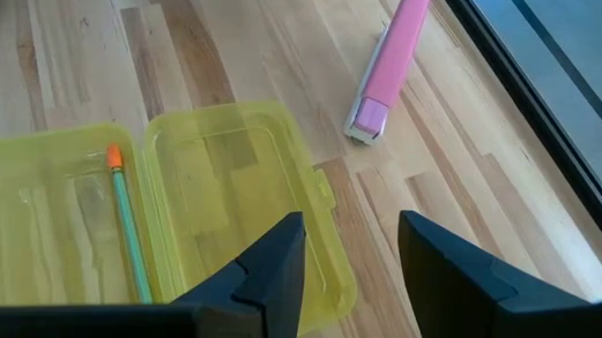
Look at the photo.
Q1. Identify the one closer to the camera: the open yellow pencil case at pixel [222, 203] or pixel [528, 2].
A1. It's the open yellow pencil case at pixel [222, 203].

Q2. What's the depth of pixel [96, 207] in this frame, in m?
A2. 0.337 meters.

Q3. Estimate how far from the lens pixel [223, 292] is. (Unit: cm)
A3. The camera is 6.3 centimeters from pixel [223, 292].

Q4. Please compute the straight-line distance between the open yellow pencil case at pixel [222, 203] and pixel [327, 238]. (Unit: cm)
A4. roughly 10.3 centimeters

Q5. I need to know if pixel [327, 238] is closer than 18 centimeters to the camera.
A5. No

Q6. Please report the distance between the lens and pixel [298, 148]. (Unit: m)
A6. I'd estimate 0.386 meters.

